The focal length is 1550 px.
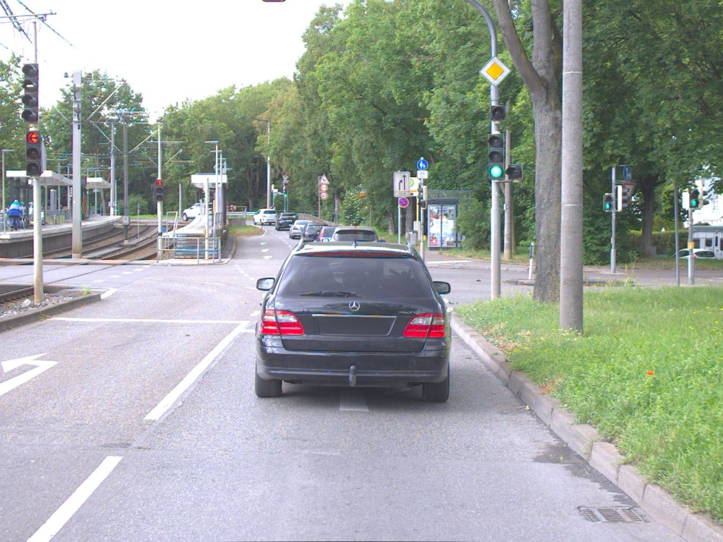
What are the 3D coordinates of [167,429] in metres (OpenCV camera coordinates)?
(-1.51, 1.23, 12.05)

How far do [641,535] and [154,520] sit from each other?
2655 mm

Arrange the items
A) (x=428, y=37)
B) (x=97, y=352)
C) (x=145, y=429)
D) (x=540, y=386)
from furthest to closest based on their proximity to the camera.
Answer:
(x=428, y=37)
(x=97, y=352)
(x=540, y=386)
(x=145, y=429)

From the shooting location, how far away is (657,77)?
34.2 meters

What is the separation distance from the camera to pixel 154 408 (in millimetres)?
13490

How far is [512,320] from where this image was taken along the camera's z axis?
2216cm

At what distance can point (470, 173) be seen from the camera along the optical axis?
77269mm

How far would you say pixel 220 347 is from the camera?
1980 centimetres

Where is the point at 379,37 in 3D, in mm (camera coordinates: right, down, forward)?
(868, -11107, 74198)

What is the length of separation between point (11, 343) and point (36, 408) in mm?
6756

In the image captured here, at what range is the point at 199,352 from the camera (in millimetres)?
19113

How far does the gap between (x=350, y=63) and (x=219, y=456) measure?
66.6 meters

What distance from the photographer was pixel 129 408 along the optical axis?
1334 cm

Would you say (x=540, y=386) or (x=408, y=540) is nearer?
(x=408, y=540)

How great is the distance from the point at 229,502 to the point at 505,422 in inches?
184

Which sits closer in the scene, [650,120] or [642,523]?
[642,523]

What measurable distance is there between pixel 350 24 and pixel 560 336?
60.8m

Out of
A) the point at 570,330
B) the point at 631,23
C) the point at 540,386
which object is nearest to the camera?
the point at 540,386

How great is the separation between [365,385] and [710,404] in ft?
10.3

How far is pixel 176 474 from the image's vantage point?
33.0ft

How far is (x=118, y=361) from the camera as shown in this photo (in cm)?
1754

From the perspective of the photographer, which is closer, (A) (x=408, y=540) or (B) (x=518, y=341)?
(A) (x=408, y=540)

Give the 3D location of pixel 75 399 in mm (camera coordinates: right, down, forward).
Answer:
(-2590, 1153, 13979)
